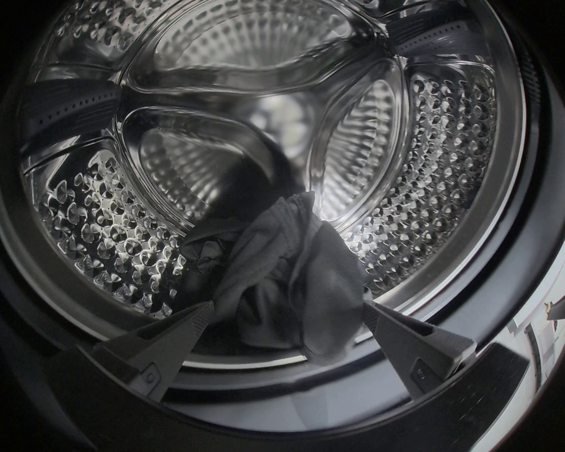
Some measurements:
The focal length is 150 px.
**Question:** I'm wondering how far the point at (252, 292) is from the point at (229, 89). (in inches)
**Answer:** 9.1 inches.

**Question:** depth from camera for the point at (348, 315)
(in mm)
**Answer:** 88 millimeters.

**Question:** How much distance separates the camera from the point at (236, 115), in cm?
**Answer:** 17.3 centimeters.

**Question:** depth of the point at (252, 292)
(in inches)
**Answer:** 4.4 inches.

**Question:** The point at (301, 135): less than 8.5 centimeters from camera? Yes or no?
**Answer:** No.

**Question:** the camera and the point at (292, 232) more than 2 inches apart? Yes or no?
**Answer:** Yes.

